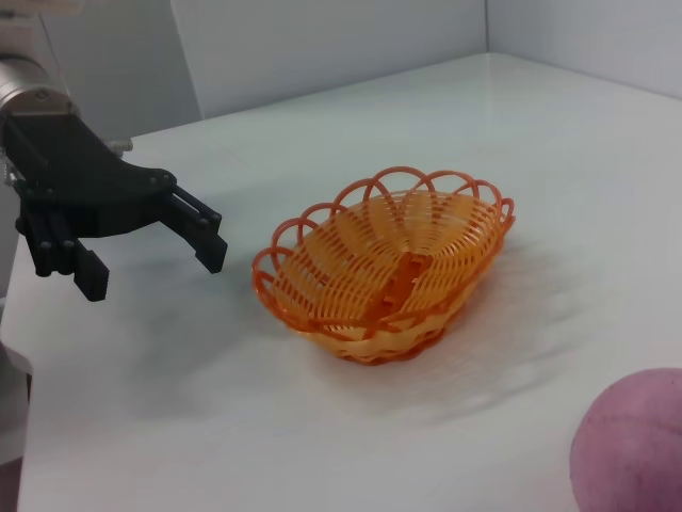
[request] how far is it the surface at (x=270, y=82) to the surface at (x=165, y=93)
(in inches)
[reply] About 8.3 in, straight-line.
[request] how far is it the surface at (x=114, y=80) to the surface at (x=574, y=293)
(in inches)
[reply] About 30.3 in, straight-line.
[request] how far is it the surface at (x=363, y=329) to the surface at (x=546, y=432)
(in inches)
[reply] About 3.4 in, straight-line.
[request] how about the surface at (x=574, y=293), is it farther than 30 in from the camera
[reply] Nope
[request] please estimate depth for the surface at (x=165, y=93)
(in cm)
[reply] I'd say 93.9 cm.
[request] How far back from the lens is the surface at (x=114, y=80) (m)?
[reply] 0.914 m, roughly.
